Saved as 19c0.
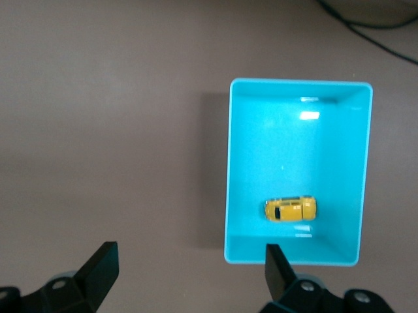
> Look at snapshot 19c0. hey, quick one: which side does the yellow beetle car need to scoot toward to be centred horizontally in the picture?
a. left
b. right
a
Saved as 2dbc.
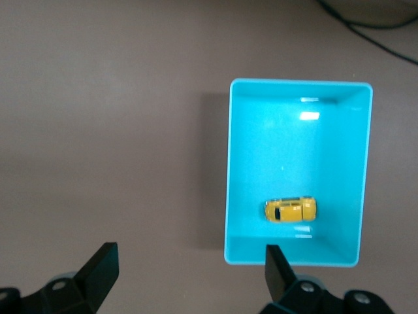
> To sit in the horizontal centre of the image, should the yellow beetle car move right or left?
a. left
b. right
a
